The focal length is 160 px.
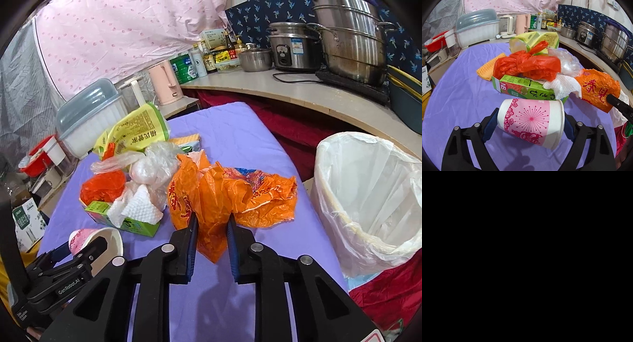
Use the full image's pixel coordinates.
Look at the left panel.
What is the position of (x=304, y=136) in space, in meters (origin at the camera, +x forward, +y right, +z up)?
(0.429, 0.281, 0.123)

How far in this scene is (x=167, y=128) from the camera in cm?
29.4

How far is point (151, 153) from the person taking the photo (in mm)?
206

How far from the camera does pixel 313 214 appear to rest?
17.7 cm

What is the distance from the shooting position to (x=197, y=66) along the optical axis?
0.85 m

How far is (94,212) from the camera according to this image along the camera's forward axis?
0.22 m

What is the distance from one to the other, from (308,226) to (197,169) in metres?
0.15

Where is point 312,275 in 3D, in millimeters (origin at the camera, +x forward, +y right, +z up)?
(52, 44, -44)

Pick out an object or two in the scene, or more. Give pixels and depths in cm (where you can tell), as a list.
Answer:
- white liner (369,200)
- crumpled orange plastic bag (224,195): 11.1 cm

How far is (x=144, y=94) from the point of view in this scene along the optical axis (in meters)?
0.83

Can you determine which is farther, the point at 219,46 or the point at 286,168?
the point at 219,46

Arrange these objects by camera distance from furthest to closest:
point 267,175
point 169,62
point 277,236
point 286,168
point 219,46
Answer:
1. point 219,46
2. point 169,62
3. point 286,168
4. point 267,175
5. point 277,236

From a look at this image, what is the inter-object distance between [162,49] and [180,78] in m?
0.26

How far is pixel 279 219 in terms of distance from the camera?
7.02 inches

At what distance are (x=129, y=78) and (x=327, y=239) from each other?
3.623 feet

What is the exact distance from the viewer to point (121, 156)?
0.21 meters

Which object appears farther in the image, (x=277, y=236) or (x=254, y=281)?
(x=277, y=236)

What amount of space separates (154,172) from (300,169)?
0.52 metres
